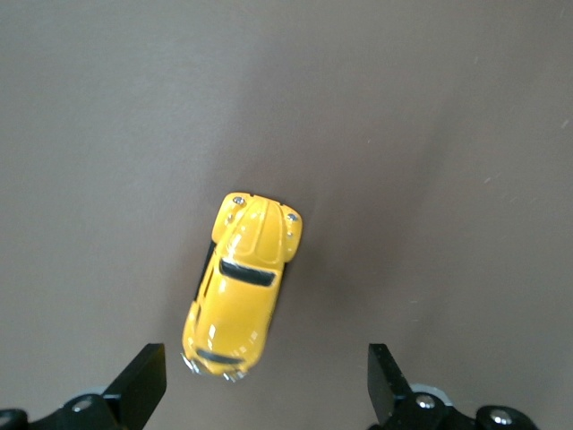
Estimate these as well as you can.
In the tool frame, what is the left/right and up/down move toward the car @ (242, 287)? Round it.
You'd go 1 cm to the left and 3 cm up.
What's the camera depth reading for the car @ (242, 287)? Round it.
Roughly 18 cm.
